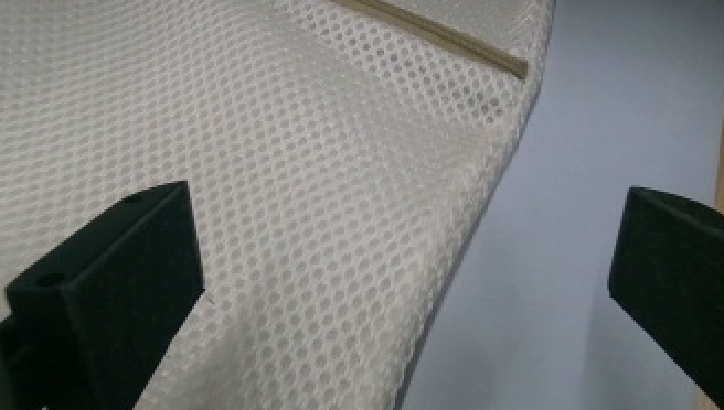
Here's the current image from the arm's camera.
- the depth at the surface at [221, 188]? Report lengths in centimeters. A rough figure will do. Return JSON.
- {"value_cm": 14}
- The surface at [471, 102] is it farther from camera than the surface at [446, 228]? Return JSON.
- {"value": true}
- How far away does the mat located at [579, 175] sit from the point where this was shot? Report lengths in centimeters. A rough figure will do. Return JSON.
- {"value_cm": 15}
